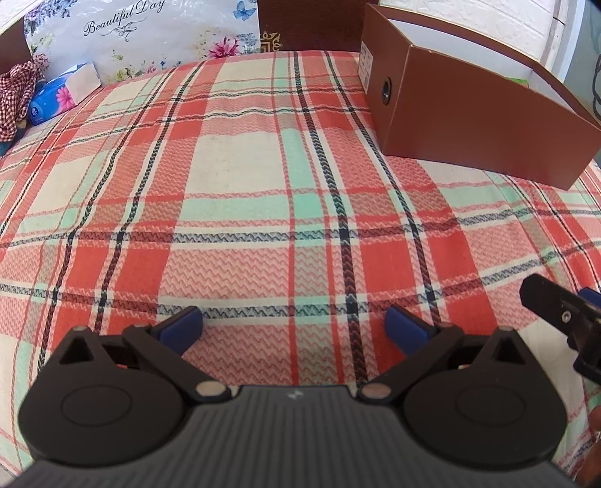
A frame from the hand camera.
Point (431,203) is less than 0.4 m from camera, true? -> yes
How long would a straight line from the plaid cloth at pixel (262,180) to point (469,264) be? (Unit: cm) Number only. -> 16.2
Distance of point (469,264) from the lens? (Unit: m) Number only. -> 0.163
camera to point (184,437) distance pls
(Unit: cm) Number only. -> 4.3
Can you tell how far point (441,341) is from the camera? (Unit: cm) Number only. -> 7.8
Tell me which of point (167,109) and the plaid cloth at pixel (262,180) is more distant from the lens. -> point (167,109)
